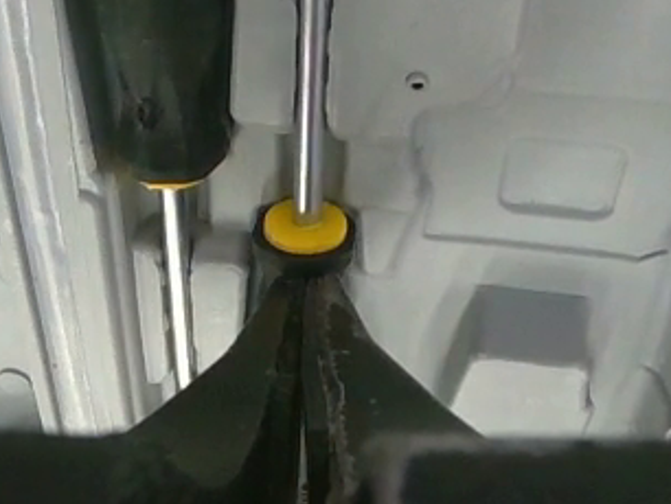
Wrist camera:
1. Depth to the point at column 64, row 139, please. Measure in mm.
125
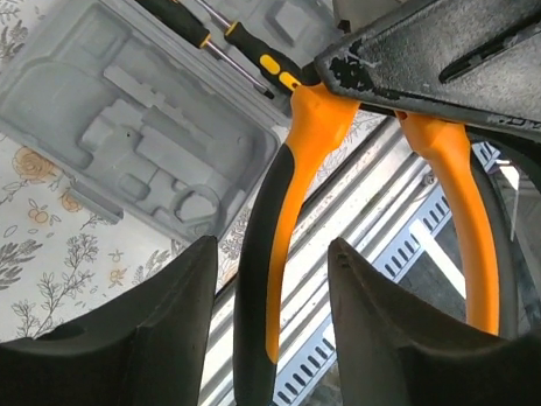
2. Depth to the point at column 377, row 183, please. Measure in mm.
458
